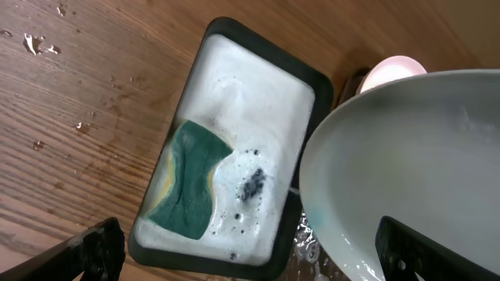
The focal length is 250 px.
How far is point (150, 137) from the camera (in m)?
0.28
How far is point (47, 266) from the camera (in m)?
0.06
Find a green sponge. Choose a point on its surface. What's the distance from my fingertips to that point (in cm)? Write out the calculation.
Where the fingertips would meet: at (247, 231), depth: about 9.5 cm
Green sponge: at (187, 191), depth: about 26.6 cm
Ahead = object depth - fingertip depth = 26.6 - 9.5 = 17.1 cm
Right of the fingertips: about -6.4 cm
Down from the fingertips: about 1.9 cm
Distance = sqrt(ahead^2 + right^2 + down^2) = sqrt(17.1^2 + (-6.4)^2 + 1.9^2) = 18.4 cm
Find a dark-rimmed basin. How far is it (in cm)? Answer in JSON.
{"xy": [226, 35], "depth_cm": 30.8}
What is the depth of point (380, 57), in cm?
43.6
